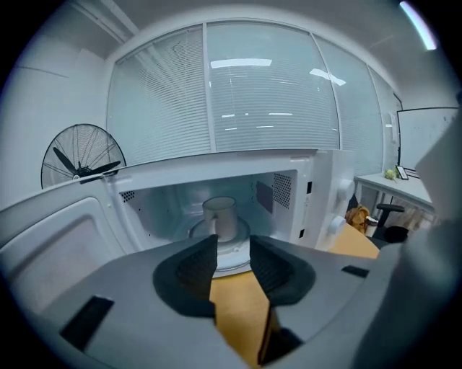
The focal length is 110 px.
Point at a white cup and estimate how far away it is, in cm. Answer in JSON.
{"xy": [220, 214], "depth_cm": 22.6}
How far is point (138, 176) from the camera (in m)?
0.118
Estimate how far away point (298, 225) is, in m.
0.189
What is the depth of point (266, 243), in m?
0.079
